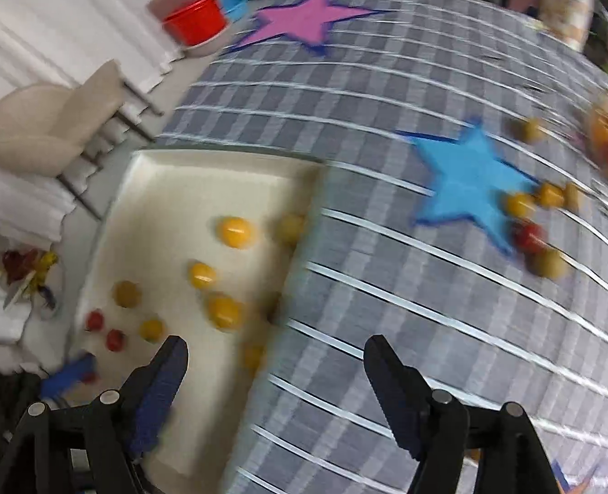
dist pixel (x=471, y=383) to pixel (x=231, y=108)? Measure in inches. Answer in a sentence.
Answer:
Between pixel (x=471, y=383) and pixel (x=231, y=108), the distance is 13.2 inches.
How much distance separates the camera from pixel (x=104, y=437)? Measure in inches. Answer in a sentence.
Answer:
In this image, the depth of pixel (x=104, y=437) is roughly 1.8 inches.
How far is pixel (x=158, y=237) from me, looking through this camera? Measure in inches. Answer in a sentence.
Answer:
Pixel (x=158, y=237) has a depth from the camera of 9.5 inches.
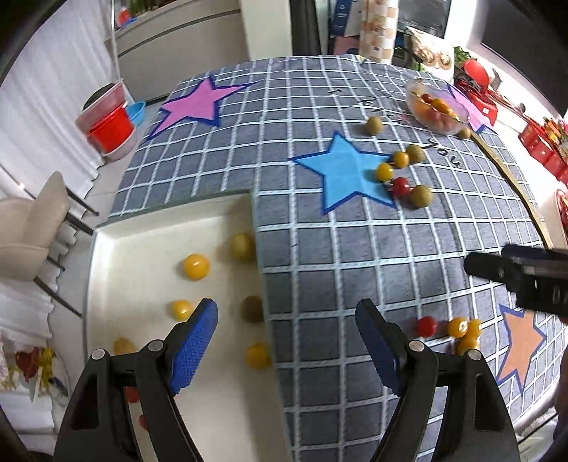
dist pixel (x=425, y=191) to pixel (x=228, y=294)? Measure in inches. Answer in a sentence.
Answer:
Between pixel (x=425, y=191) and pixel (x=228, y=294), the distance is 9.0 inches.
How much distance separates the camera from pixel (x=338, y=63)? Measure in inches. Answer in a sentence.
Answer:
In this image, the depth of pixel (x=338, y=63) is roughly 14.2 inches.
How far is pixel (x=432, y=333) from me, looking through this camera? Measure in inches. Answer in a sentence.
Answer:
Pixel (x=432, y=333) has a depth from the camera of 5.9 inches.
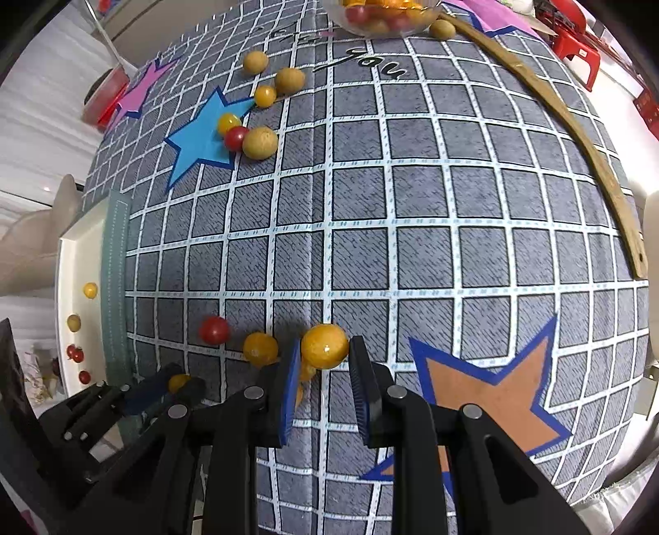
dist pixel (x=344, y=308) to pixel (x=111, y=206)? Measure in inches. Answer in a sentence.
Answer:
Between pixel (x=344, y=308) and pixel (x=111, y=206), the distance is 10.2 inches.
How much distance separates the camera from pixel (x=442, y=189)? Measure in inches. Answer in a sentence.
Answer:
In this image, the depth of pixel (x=442, y=189) is roughly 5.5 inches.
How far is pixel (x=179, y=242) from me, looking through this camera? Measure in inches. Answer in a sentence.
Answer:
Pixel (x=179, y=242) has a depth from the camera of 7.5 inches.
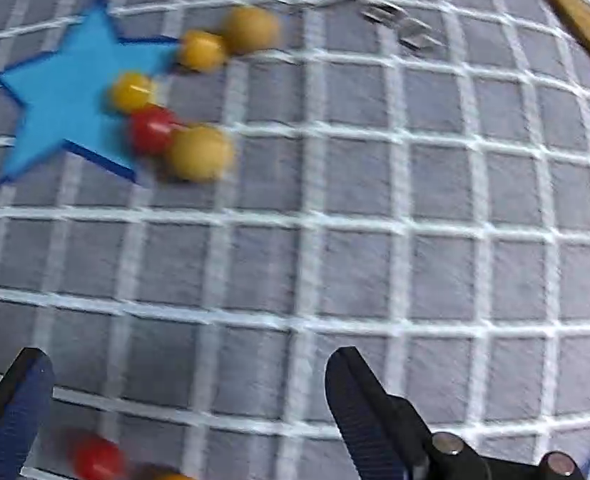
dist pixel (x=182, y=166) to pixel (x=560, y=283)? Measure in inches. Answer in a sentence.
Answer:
Between pixel (x=182, y=166) and pixel (x=560, y=283), the distance is 7.2 inches.
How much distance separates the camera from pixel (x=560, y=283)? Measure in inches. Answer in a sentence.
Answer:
In this image, the depth of pixel (x=560, y=283) is roughly 7.1 inches.
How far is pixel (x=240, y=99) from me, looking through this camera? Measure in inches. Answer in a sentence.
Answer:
Pixel (x=240, y=99) has a depth from the camera of 8.0 inches.
